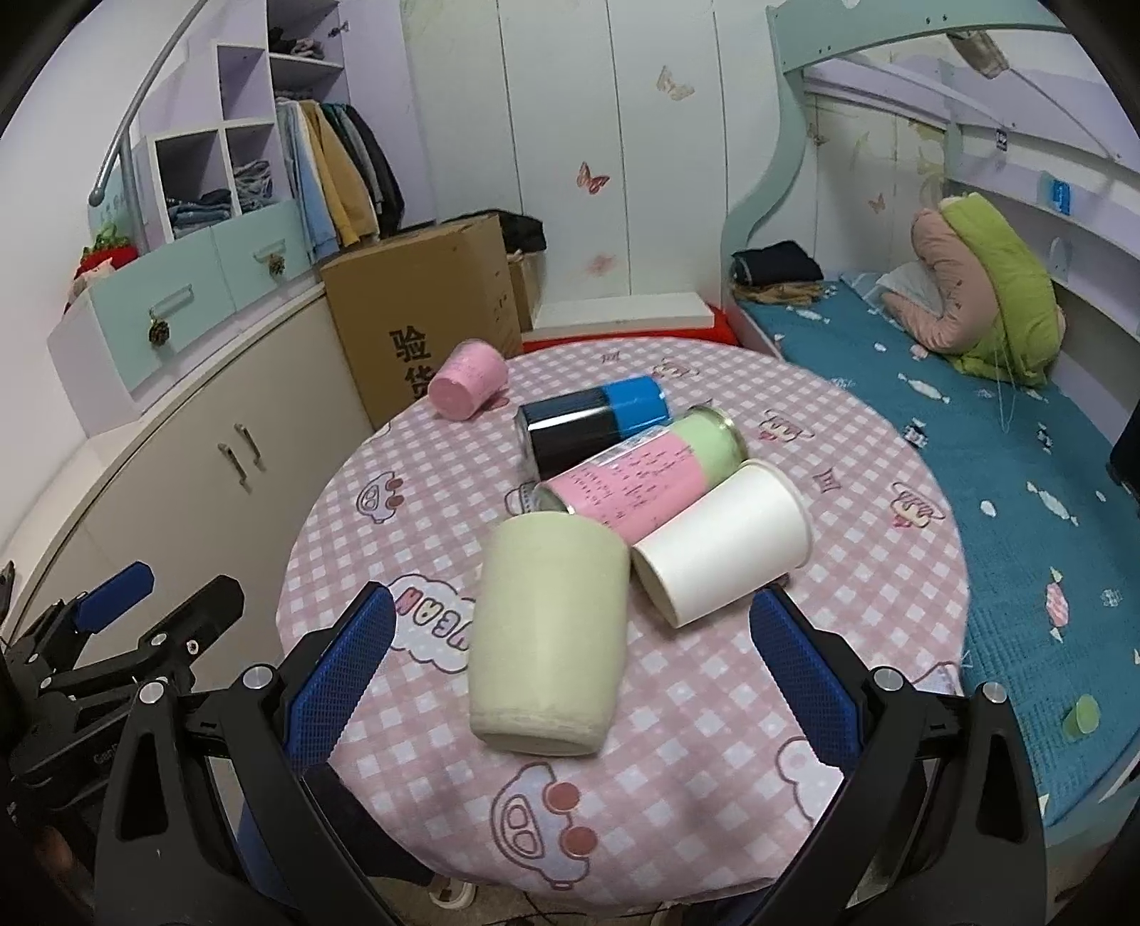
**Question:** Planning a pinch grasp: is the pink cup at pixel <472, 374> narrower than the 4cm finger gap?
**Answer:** no

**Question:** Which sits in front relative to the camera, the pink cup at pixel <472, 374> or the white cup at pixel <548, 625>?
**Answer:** the white cup

